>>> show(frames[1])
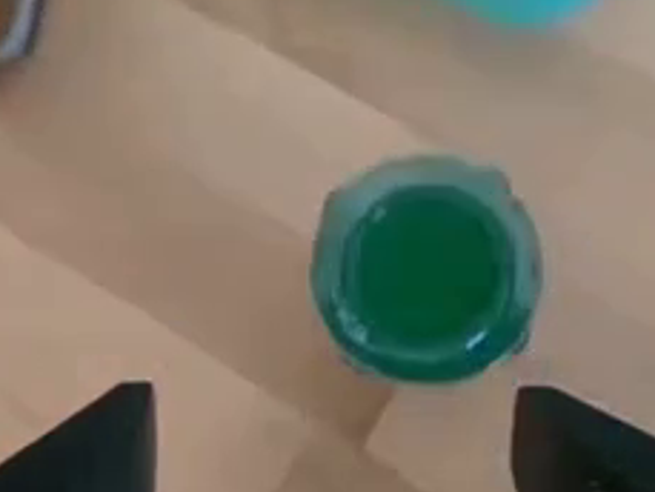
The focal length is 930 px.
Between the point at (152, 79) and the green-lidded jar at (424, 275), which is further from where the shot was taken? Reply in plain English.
Of the green-lidded jar at (424, 275) and the point at (152, 79), the one sitting further away is the point at (152, 79).
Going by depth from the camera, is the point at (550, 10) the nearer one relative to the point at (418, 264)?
no
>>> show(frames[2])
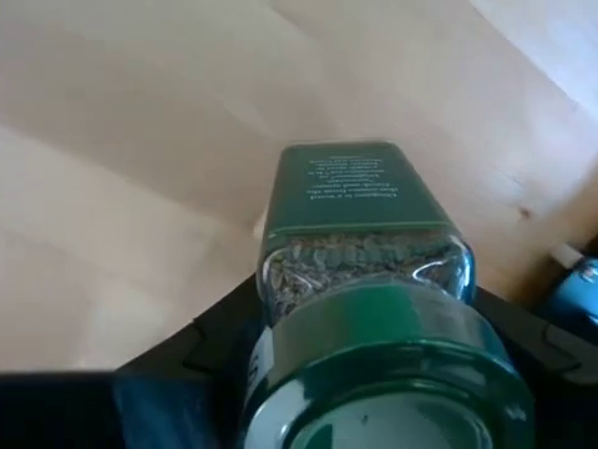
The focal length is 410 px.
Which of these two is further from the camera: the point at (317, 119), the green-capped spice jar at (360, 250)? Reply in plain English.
Of the point at (317, 119) and the green-capped spice jar at (360, 250), the more remote from the camera is the point at (317, 119).
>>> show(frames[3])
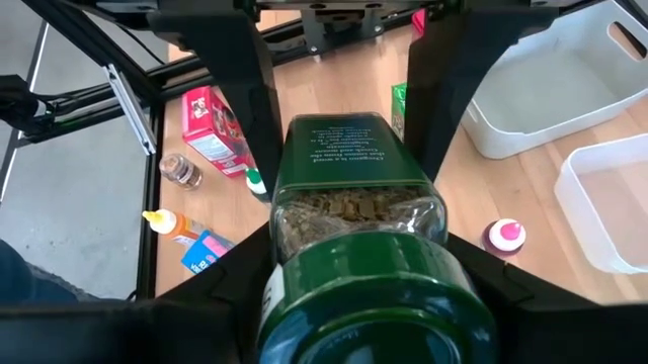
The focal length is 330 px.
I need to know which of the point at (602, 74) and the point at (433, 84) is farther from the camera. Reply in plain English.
Of the two, the point at (602, 74) and the point at (433, 84), the farther is the point at (602, 74).
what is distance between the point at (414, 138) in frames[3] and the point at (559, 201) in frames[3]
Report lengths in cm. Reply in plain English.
The straight-line distance between the point at (414, 138) in frames[3] and the point at (559, 201) in frames[3] is 34.8 cm.
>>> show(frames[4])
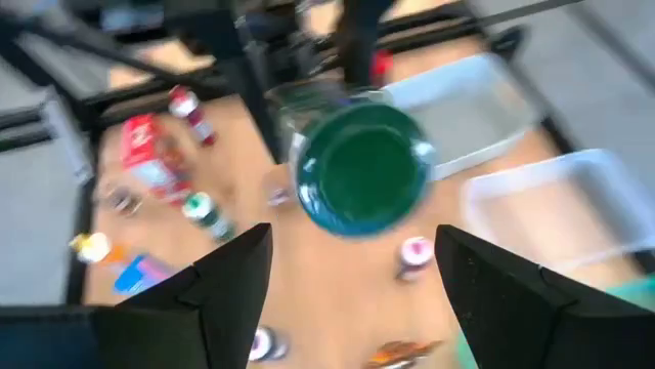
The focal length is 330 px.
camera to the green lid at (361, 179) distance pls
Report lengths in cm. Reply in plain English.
From the look of it, the green lid at (361, 179) is 10.6 cm from the camera.
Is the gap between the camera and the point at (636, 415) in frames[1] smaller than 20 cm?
no
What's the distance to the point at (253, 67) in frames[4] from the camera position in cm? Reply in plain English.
The point at (253, 67) in frames[4] lies at roughly 15.5 cm from the camera.
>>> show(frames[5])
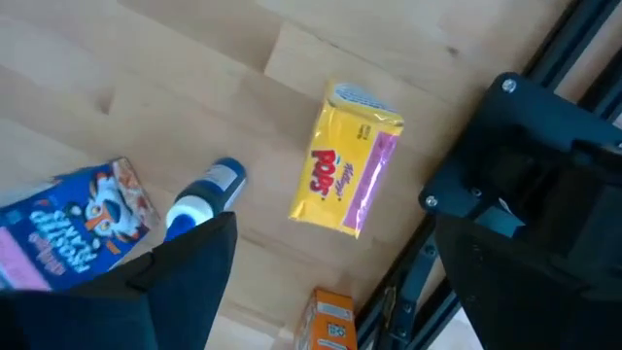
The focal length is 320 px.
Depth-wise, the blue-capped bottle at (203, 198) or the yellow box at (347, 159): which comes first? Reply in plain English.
Depth-wise, of the blue-capped bottle at (203, 198) and the yellow box at (347, 159), the nearer is the yellow box.
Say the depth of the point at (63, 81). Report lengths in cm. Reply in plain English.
From the lens, the point at (63, 81) is about 28.0 cm away.
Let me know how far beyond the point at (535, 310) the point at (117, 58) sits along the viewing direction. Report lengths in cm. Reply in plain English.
The additional distance from the camera to the point at (117, 58), beyond the point at (535, 310), is 20.5 cm.
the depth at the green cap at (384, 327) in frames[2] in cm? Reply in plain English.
The camera is separated from the green cap at (384, 327) in frames[2] by 5.4 cm.
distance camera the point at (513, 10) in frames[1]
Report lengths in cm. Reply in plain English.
The range from the camera to the point at (513, 10) in frames[1] is 28.8 cm.
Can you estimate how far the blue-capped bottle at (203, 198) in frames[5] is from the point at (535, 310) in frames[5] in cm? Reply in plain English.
Going straight from the point at (535, 310) in frames[5] to the blue-capped bottle at (203, 198) in frames[5] covers 19.3 cm.
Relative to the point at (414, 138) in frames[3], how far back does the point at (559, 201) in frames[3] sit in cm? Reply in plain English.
The difference in camera distance, the point at (559, 201) in frames[3] minus the point at (414, 138) in frames[3], is 25.0 cm.
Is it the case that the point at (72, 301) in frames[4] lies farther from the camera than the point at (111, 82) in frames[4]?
no
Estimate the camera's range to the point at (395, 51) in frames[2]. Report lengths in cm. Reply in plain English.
The camera sees the point at (395, 51) in frames[2] at a depth of 17.2 cm.
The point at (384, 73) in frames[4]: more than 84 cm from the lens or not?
no
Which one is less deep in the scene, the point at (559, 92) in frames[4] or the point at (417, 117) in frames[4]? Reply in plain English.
Of the point at (417, 117) in frames[4] and the point at (559, 92) in frames[4], the one nearer the lens is the point at (417, 117) in frames[4].
